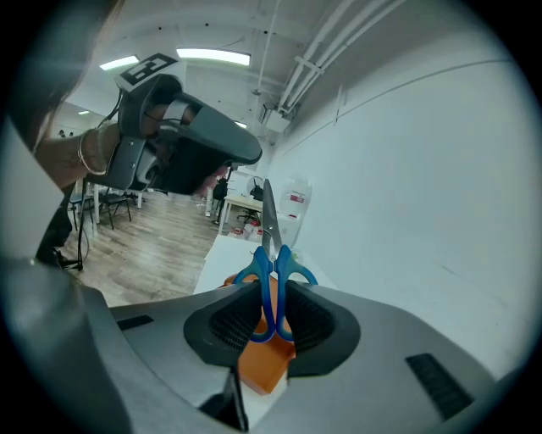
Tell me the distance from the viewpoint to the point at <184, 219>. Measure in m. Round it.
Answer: Roughly 2.4 metres.
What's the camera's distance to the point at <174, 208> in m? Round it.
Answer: Roughly 2.8 metres.
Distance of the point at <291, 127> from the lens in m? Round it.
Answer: Roughly 3.2 metres.
